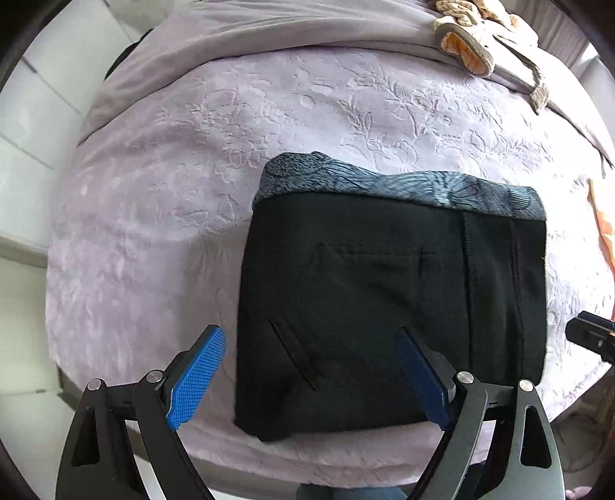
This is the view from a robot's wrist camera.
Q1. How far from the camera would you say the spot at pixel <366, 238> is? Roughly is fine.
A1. About 14 cm

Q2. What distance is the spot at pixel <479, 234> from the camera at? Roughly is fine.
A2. About 14 cm

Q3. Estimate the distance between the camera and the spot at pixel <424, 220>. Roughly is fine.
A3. About 15 cm

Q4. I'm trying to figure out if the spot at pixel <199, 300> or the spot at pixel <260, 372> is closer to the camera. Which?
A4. The spot at pixel <260, 372>

